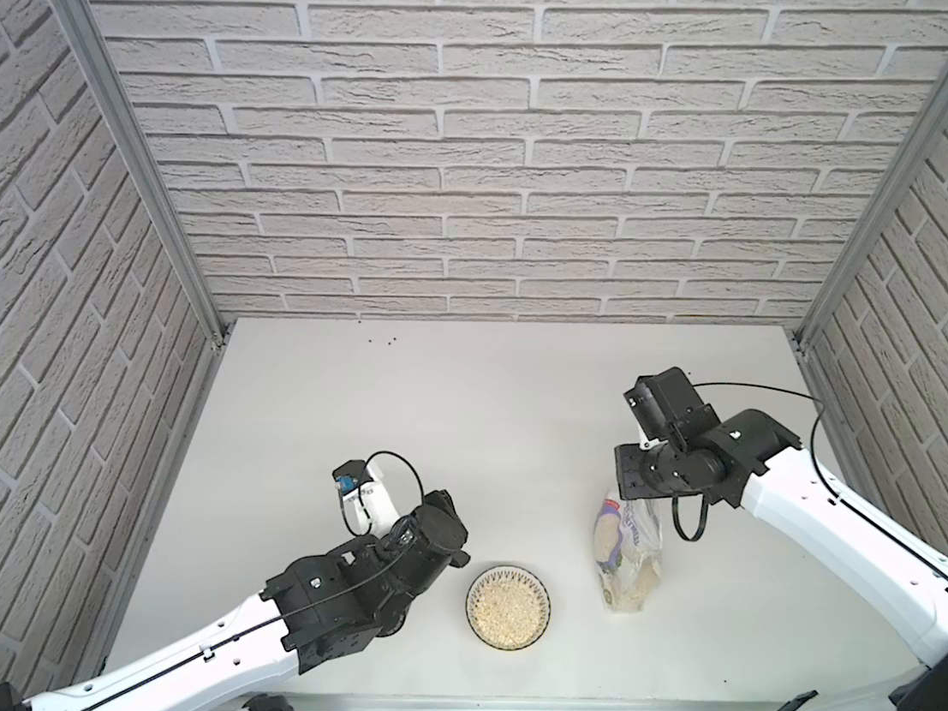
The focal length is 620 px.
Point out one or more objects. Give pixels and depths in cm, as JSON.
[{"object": "patterned white breakfast bowl", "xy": [508, 606], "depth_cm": 82.7}, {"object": "oats in bowl", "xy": [508, 609], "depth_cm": 82.7}]
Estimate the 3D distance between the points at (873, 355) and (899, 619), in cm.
77.8
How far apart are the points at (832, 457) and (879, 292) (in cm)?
29.2
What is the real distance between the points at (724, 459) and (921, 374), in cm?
61.2
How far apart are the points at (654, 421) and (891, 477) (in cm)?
63.3
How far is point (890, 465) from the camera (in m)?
1.023
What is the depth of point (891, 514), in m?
1.014
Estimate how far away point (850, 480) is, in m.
1.049
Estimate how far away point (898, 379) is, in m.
0.999
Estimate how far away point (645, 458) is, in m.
0.718
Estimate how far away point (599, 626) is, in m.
0.875
